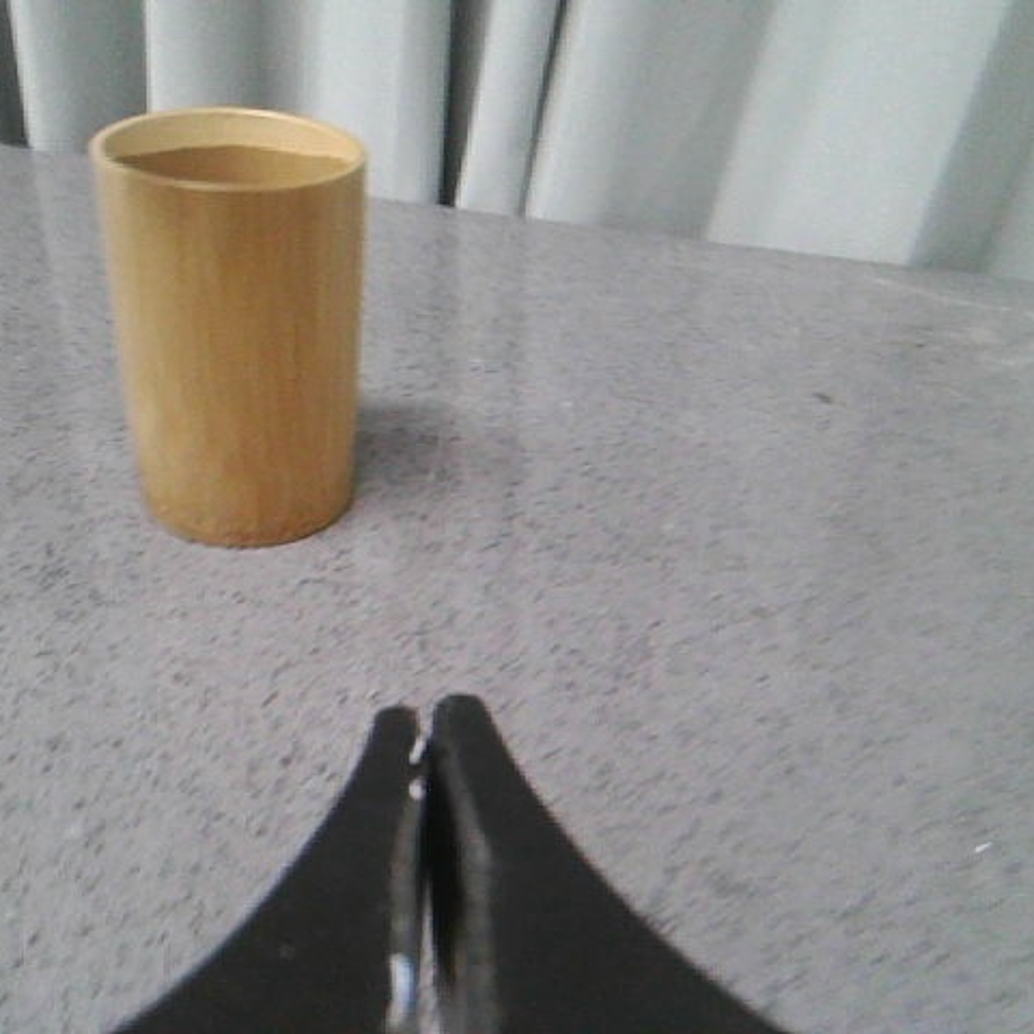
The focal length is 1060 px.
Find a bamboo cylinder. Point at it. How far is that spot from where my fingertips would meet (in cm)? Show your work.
Where the fingertips would meet: pixel (452, 783), depth ≈ 11.7 cm
Bamboo cylinder: pixel (229, 205), depth ≈ 29.7 cm
Forward = object depth - fingertip depth = 29.7 - 11.7 = 18.0 cm
Right of the fingertips ≈ -5.8 cm
Down from the fingertips ≈ -11.2 cm
Straight-line distance = √(forward² + right² + down²) = √(18.0² + (-5.8)² + (-11.2)²) = 22.0 cm
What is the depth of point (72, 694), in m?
0.305
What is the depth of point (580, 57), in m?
0.602
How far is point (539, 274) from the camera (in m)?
0.585
